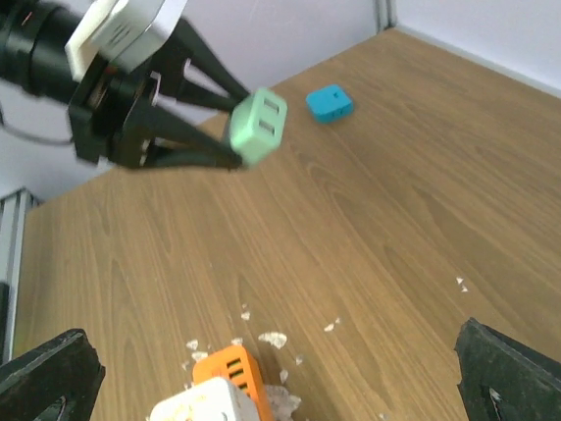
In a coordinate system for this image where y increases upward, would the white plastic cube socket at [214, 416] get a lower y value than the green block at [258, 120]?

yes

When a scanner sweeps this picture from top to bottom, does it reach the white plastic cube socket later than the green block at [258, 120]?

yes

